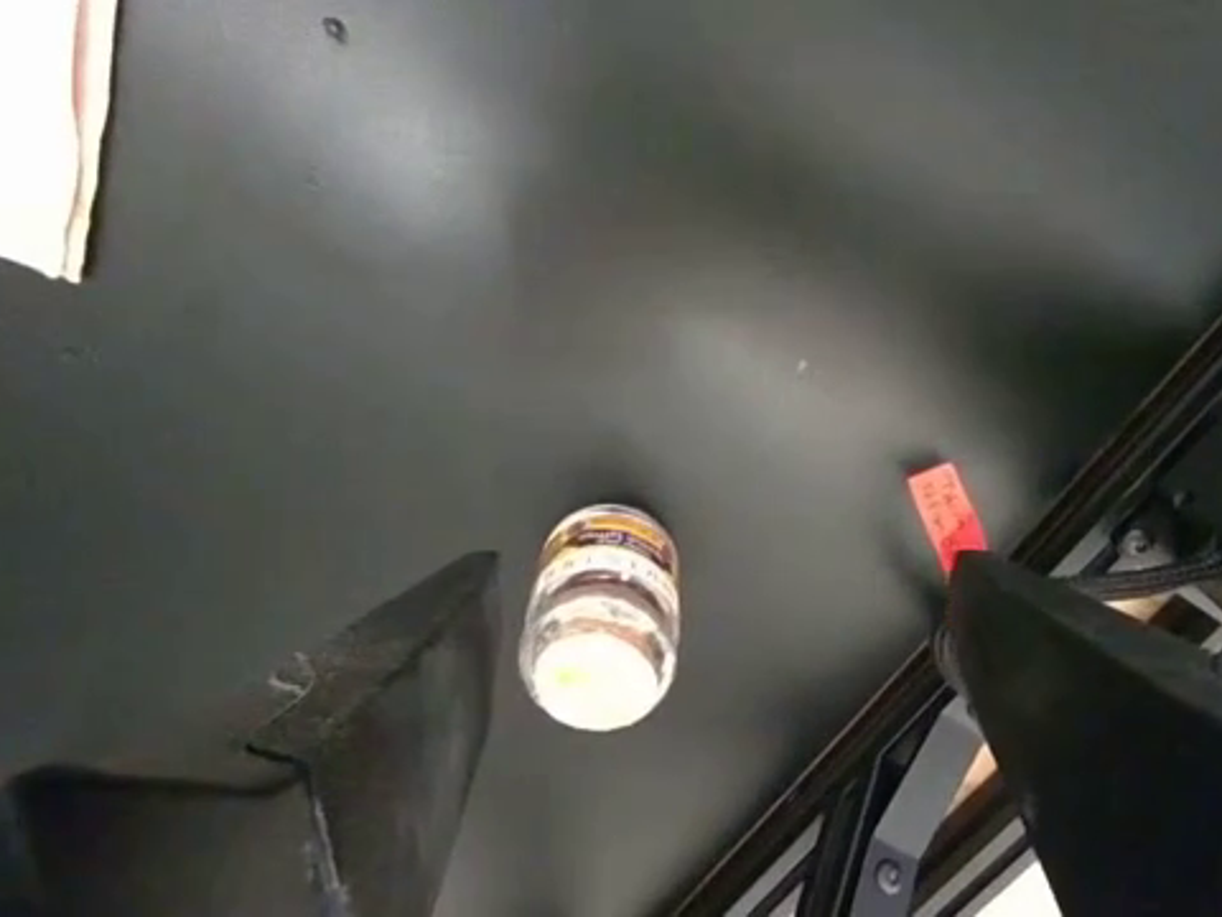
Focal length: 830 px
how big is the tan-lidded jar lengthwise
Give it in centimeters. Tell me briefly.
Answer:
6.4 cm.
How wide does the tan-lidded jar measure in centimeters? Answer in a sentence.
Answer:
That'd be about 3.9 cm.
